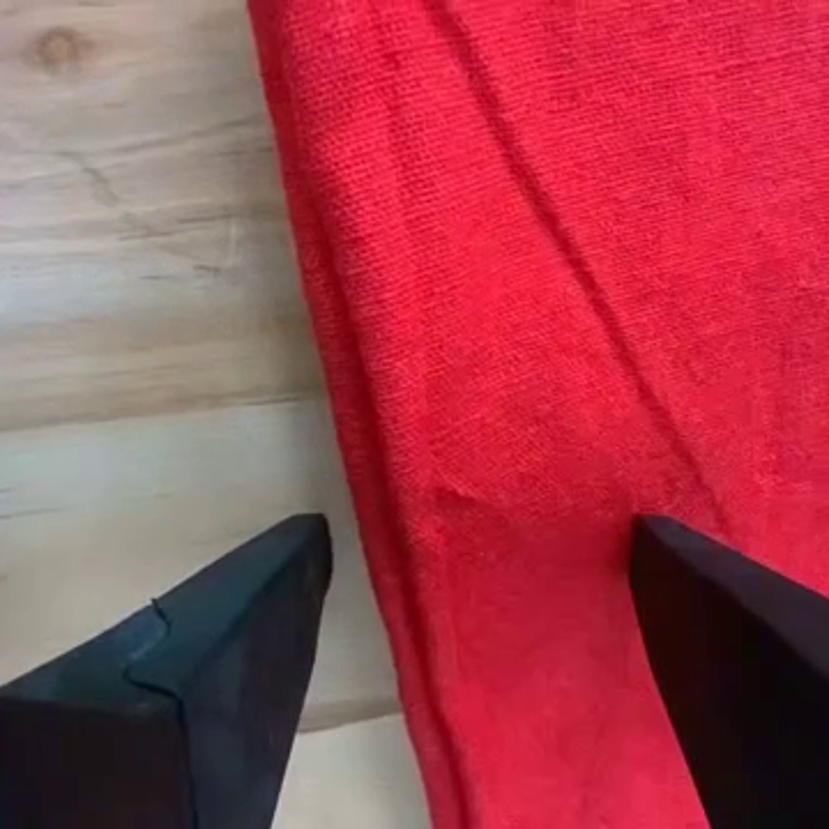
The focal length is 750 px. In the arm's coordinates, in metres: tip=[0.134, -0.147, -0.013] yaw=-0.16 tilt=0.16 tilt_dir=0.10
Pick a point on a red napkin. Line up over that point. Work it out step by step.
Red napkin: at (712, 275)
Spot straight below the gripper: (483, 550)
Gap right in the image ≈ 0.033 m
Gap up in the image ≈ 0.039 m
Image right, in the arm's axes = (cos(yaw), sin(yaw)) = (cos(-0.16), sin(-0.16)) = (0.987, -0.159)
Image up, in the arm's axes = (-sin(yaw), cos(yaw)) = (0.159, 0.987)
Move = gap right × image right + gap up × image up = 0.033 × (0.987, -0.159) + 0.039 × (0.159, 0.987) = (0.039, 0.033) m
New position = tip + move = (0.134, -0.147) + (0.039, 0.033) = (0.173, -0.114) m
Distance to move = √(0.039² + 0.033²) = 0.051 m
Already lined up (within 0.02 m)? 0.051 ≥ 0.02, so no
